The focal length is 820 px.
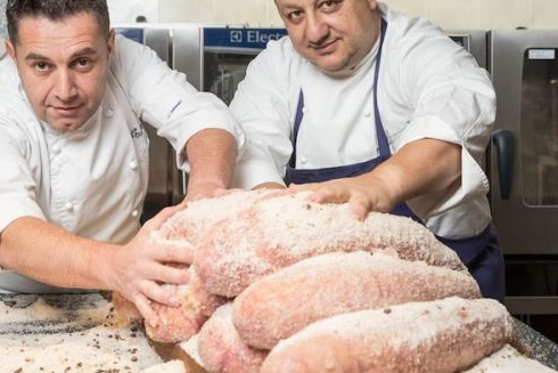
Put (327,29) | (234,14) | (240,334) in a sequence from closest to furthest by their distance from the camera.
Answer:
(240,334) < (327,29) < (234,14)

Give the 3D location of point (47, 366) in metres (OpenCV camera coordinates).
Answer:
(-0.36, 0.28, 1.26)

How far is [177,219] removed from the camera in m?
1.28

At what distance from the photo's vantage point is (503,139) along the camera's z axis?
9.91 feet

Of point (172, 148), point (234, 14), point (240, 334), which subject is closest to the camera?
point (240, 334)

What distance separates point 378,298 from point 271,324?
0.44 ft

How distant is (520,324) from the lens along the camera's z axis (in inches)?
61.7

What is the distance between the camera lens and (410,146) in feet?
5.21

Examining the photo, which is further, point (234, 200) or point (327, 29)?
point (327, 29)

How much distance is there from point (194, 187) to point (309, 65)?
603 millimetres

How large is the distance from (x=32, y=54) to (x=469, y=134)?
3.05 feet

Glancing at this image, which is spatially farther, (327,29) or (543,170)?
(543,170)

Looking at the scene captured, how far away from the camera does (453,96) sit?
1.75 metres

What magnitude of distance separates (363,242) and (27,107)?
1.08 m

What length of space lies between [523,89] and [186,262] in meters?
2.19

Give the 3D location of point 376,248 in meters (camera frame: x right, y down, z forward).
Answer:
(0.13, 0.08, 1.09)

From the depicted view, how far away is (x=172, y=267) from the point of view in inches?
48.8

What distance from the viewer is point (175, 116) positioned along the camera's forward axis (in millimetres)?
2017

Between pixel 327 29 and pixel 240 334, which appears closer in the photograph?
pixel 240 334

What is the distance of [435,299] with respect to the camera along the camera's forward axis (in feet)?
3.42

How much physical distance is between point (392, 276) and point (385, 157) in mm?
1081

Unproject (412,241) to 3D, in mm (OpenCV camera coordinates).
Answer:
(183, 75, 1129)

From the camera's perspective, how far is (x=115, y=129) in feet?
6.75
